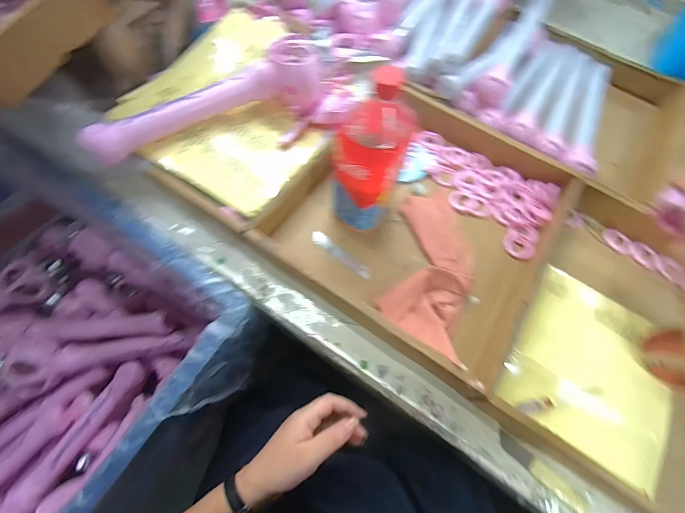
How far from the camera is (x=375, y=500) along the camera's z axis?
1.284 feet

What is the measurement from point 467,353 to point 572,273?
0.24m

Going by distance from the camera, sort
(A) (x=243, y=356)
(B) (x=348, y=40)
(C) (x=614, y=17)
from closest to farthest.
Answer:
(A) (x=243, y=356), (B) (x=348, y=40), (C) (x=614, y=17)

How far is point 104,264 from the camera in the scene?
2.231ft

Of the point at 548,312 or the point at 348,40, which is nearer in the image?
the point at 548,312

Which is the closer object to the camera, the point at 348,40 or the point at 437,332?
the point at 437,332

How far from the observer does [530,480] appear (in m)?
0.37

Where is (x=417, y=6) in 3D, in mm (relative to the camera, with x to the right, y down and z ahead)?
(138, -459, 591)

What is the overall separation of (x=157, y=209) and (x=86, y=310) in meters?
0.39

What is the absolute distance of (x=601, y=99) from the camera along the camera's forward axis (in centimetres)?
60.2

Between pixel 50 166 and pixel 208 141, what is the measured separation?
253 millimetres

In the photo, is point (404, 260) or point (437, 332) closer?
point (437, 332)

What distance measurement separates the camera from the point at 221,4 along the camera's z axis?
0.65m

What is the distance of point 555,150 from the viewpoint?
0.51m

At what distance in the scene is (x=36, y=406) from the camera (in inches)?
22.66

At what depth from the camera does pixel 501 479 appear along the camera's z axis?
0.37 m

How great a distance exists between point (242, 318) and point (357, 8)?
0.57 meters

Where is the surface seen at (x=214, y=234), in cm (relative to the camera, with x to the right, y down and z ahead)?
(-18.8, -3.2, 47.5)

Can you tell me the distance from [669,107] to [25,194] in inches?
48.29

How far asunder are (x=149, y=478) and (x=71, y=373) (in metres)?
0.32

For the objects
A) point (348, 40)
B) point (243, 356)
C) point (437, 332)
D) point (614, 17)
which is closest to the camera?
point (437, 332)

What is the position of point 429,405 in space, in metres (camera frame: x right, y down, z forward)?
(0.106, 0.181, 0.393)

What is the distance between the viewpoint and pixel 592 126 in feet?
1.83
